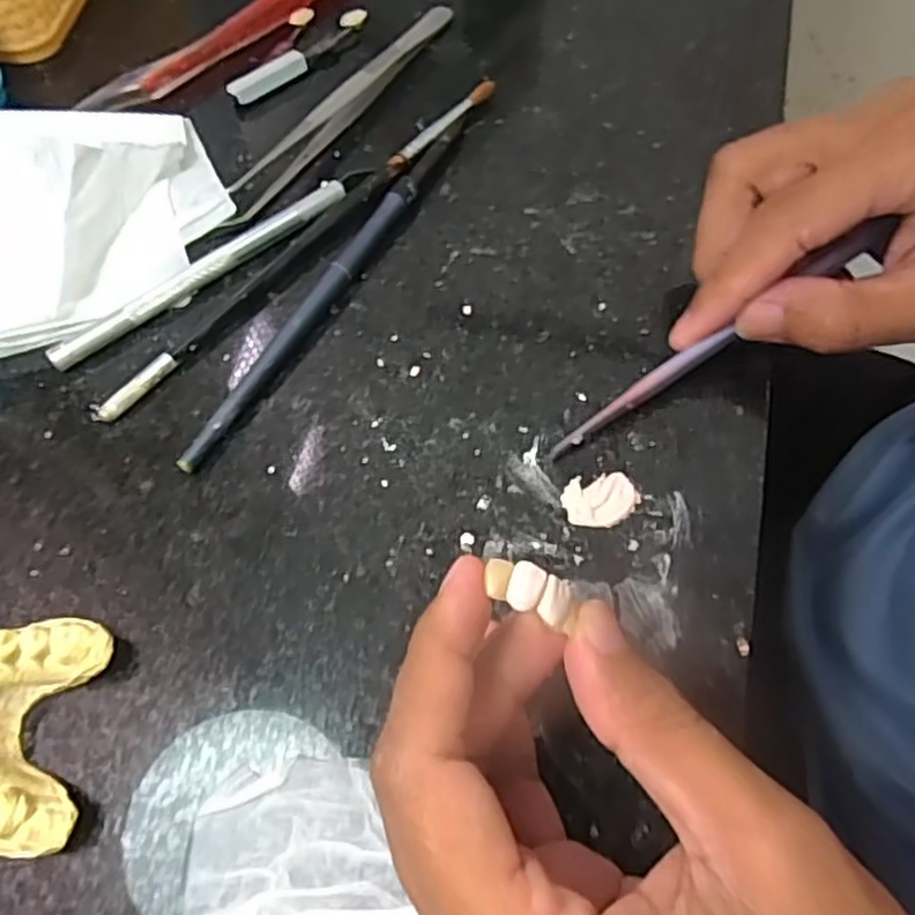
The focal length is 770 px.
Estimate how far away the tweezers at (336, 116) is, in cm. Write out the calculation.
Opposite edges: (221, 225), (452, 10)
Actual size parallel to the image plane ≈ 12.1 cm
Apparent size = √((452 − 221)² + (225 − 10)²) = 316 px
Distance from the camera = focal length × actual size ÷ apparent size = 770 × 12.1 ÷ 316 = 29.5 cm
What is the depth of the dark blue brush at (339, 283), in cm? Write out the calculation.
Opposite edges: (475, 88), (189, 473)
Actual size parallel to the image plane ≈ 16.6 cm
Apparent size = √((475 − 189)² + (473 − 88)²) = 480 px
Distance from the camera = focal length × actual size ÷ apparent size = 770 × 16.6 ÷ 480 = 26.6 cm
